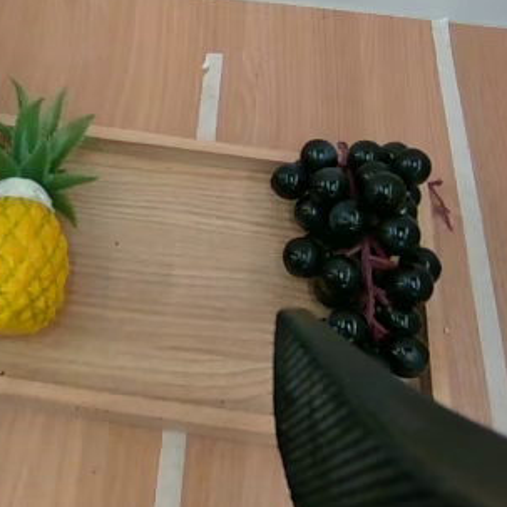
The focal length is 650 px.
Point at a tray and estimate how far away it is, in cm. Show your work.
Pixel: (159, 338)
Endpoints: (106, 417), (148, 134)
Span in the image = sqrt((148 - 106)^2 + (417 - 134)^2) = 286 px
Actual span ≈ 16.0 cm
Distance from the camera = focal length * actual span / span in the image = 650 * 16.0 / 286 = 36.4 cm
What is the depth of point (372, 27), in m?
0.475
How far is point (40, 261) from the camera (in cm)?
30.3
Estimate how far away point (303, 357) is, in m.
0.099
